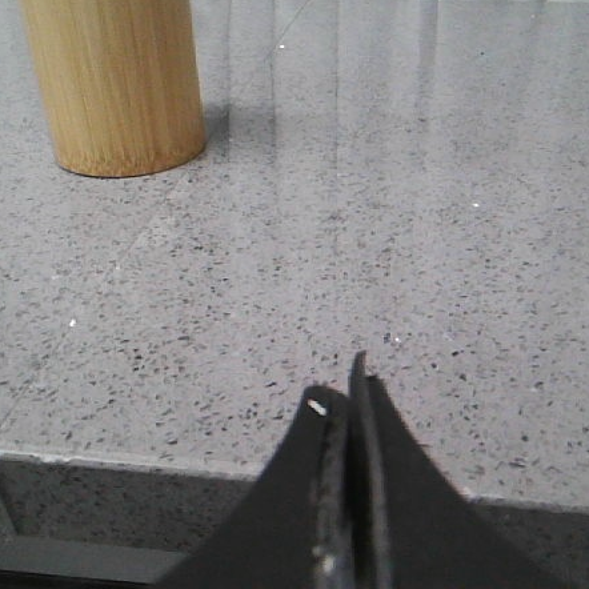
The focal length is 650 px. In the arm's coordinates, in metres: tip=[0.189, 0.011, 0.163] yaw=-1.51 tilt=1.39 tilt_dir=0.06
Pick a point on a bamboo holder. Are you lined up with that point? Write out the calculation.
Bamboo holder: at (112, 57)
Spot straight below the gripper: below the image
Offset right in the image ≈ -0.105 m
Offset up in the image ≈ 0.225 m
Image right, in the arm's axes = (cos(yaw), sin(yaw)) = (cos(-1.51), sin(-1.51)) = (0.061, -0.998)
Image up, in the arm's axes = (-sin(yaw), cos(yaw)) = (0.998, 0.061)
Move = offset right × image right + offset up × image up = -0.105 × (0.061, -0.998) + 0.225 × (0.998, 0.061) = (0.218, 0.119) m
Target = tip + move = (0.189, 0.011) + (0.218, 0.119) = (0.407, 0.130) m
Distance to move = √(0.218² + 0.119²) = 0.248 m
Lined up (within 0.02 m)? 0.248 ≥ 0.02, so no
